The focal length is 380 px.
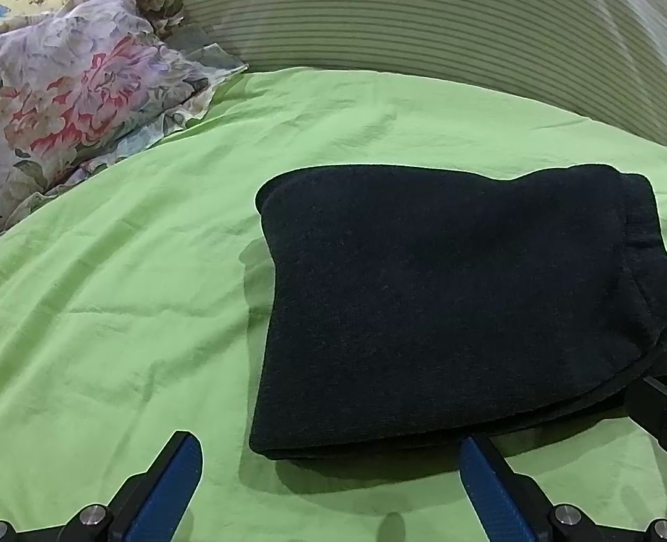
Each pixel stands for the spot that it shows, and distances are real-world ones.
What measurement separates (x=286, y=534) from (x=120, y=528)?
0.336 ft

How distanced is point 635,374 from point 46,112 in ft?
1.80

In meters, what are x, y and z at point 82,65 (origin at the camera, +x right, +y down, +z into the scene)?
(-0.289, -0.253, 0.325)

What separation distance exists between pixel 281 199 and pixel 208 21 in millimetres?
420

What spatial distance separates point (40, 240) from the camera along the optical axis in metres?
0.26

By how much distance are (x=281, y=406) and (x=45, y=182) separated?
392 millimetres

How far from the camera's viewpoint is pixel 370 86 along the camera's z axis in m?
0.41

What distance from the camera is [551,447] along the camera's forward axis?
16.0 centimetres

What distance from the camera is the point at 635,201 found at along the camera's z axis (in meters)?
0.17

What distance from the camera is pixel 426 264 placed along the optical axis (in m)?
0.17

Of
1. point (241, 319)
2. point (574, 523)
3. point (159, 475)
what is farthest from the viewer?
point (241, 319)

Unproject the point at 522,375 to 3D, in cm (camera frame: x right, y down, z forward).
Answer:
(7.9, 4.2, 14.1)

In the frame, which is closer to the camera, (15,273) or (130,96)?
(15,273)

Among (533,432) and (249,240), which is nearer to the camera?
(533,432)

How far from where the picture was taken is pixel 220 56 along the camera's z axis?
17.70 inches

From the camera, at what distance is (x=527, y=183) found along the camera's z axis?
183 mm

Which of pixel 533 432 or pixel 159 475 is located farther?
pixel 533 432

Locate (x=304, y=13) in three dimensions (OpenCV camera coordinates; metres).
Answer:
(-0.039, -0.336, 0.410)

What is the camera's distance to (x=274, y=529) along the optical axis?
0.458 feet

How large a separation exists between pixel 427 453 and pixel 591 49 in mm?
473

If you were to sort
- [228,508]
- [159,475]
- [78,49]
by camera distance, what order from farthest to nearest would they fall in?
[78,49] > [228,508] > [159,475]

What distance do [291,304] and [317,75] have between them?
37.7cm

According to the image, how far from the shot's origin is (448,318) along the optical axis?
0.15 metres
